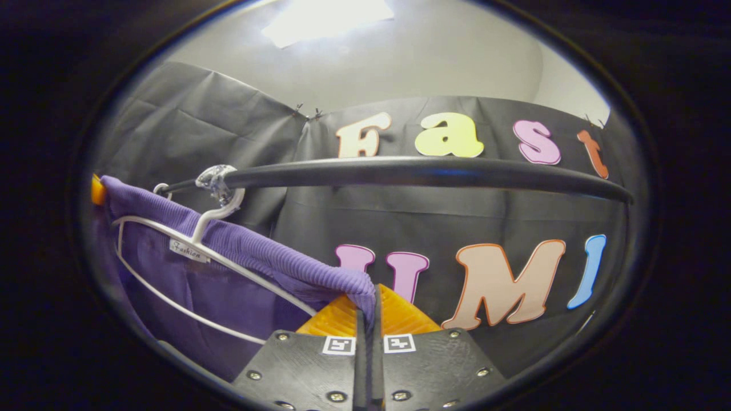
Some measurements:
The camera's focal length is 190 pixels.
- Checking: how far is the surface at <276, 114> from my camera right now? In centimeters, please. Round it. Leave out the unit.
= 70
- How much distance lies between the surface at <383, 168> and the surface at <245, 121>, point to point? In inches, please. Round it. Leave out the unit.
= 32
